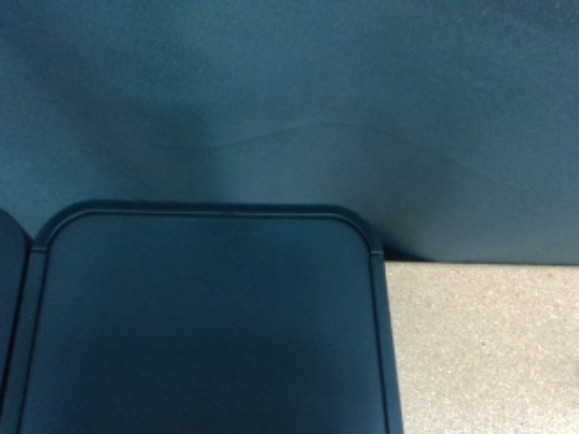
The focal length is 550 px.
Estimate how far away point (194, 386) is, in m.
0.171
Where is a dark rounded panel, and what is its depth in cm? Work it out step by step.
Pixel: (210, 326)
Edges: (18, 318), (389, 318)
Apparent size = 389 - 18 = 371 px
True size ≈ 12.0 cm
Distance = focal length · true size / apparent size = 550 · 12.0 / 371 = 17.8 cm
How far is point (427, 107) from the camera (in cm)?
31.5
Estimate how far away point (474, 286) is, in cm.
53.0
